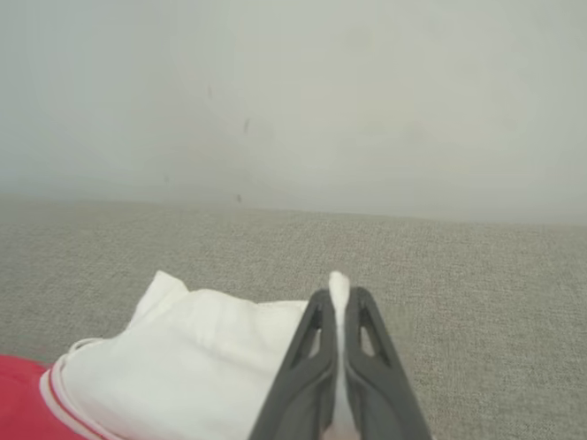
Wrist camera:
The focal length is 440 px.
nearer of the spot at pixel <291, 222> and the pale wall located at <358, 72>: spot at pixel <291, 222>
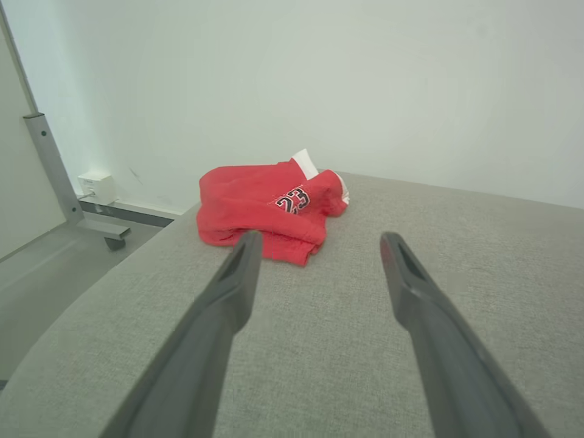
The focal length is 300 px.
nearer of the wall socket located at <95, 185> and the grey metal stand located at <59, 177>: grey metal stand
